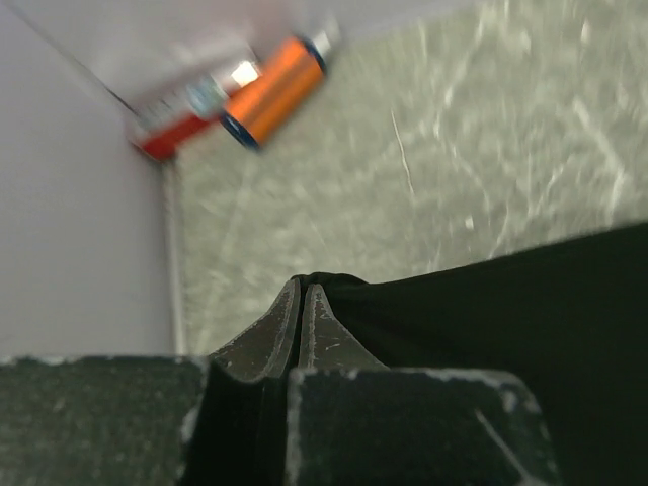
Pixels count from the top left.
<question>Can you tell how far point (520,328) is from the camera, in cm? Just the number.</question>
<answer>35.6</answer>
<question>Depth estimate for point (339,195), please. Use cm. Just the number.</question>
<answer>44.4</answer>
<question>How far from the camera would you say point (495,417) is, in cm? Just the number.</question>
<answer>3.1</answer>
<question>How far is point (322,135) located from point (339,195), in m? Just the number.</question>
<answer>0.085</answer>
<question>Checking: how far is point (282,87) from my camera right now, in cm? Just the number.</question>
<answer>45.6</answer>
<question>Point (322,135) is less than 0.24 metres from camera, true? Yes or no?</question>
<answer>No</answer>
